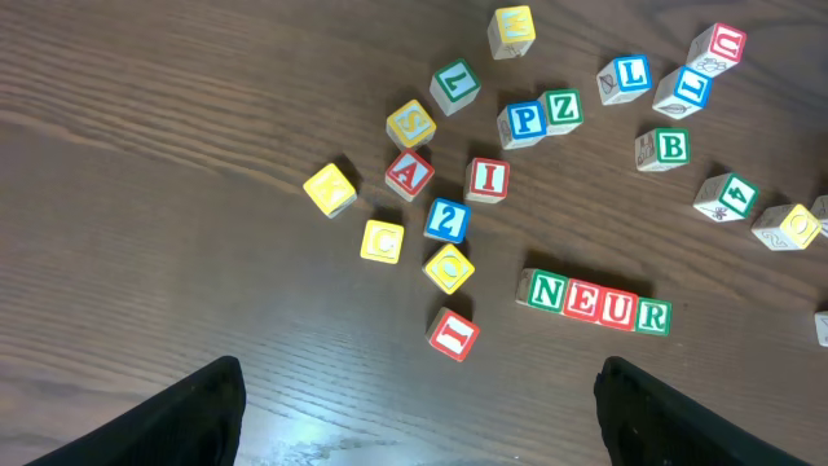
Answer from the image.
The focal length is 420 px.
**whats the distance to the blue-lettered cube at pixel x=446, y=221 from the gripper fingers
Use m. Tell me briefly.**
It's 0.242 m.

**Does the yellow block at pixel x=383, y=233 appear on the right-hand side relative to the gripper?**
no

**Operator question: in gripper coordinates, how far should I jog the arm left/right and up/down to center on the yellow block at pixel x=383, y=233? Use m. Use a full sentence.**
It's 0.025 m to the left and 0.072 m down in the gripper's frame.

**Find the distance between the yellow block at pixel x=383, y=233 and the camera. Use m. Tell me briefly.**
0.326 m.

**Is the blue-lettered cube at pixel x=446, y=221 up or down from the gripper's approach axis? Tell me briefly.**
Move the gripper down.

